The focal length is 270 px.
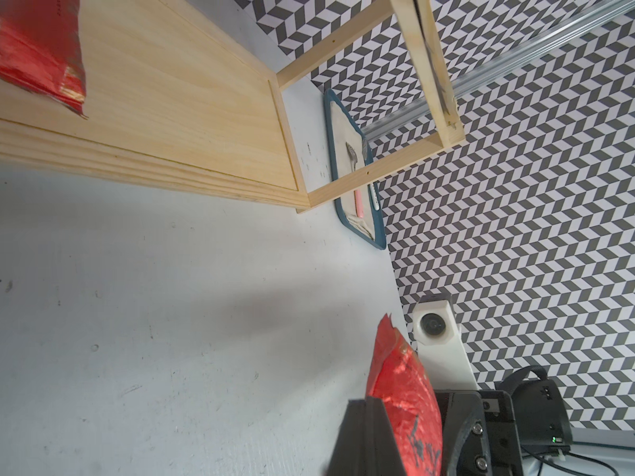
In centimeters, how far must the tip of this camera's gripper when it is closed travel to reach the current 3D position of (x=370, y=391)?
2.5

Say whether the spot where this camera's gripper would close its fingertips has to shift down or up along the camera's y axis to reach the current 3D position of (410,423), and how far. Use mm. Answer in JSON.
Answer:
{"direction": "down", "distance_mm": 21}

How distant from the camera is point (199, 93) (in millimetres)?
277

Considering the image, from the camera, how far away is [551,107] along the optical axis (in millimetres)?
579

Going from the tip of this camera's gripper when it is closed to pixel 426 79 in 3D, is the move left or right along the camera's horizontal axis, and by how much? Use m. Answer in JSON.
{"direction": "right", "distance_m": 0.069}

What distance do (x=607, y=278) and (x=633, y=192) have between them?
182 millimetres

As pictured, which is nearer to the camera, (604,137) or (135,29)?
(135,29)

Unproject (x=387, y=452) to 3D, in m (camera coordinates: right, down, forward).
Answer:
(0.017, 0.050, 0.061)

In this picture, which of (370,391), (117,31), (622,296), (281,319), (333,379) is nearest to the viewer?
(370,391)

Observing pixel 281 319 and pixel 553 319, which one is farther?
pixel 553 319

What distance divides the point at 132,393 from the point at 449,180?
0.740 metres

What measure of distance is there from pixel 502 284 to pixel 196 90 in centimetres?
70.9

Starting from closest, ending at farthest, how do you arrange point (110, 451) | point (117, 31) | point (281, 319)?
point (110, 451)
point (117, 31)
point (281, 319)

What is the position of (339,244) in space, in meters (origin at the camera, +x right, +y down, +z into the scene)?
(0.045, 0.013, 0.486)

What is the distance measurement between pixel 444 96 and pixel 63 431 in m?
0.375

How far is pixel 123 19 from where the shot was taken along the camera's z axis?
0.774 ft

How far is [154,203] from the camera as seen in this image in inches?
9.21

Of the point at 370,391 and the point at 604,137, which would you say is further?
the point at 604,137

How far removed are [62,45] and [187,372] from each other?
0.655 feet

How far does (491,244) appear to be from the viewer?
631mm

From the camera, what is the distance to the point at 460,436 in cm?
18.3

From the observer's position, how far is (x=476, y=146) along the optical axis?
0.662m

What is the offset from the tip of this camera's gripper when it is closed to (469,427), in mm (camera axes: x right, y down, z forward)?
(103, 80, 93)

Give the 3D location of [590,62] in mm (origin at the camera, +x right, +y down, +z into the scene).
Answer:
(612, -374, 544)

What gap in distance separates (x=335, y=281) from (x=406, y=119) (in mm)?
543

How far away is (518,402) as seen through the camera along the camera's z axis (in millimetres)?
231

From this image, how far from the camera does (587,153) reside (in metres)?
0.538
